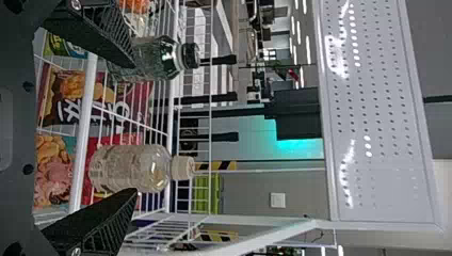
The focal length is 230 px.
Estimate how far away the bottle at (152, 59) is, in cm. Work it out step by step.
True span: about 6.0 cm
Opposite edges: (151, 37), (154, 79)
Apparent span = sqrt((154 - 151)^2 + (79 - 37)^2) = 42 px
Depth = focal length * true span / apparent span = 230 * 6.0 / 42 = 32.9 cm
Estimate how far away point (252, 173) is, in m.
2.028
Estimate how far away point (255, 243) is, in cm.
30.7
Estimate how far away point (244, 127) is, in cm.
216.2
